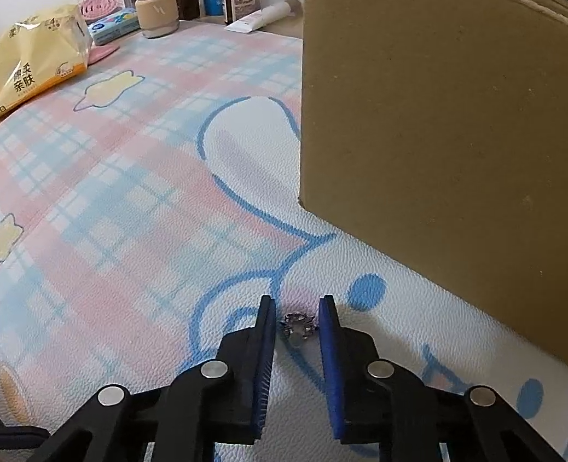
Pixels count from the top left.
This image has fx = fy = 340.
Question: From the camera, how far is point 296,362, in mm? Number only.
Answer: 119

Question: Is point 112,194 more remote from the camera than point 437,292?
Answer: Yes

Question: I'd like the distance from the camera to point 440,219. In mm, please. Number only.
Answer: 108

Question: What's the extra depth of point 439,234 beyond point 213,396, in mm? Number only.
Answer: 40

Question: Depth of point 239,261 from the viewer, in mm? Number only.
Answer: 146

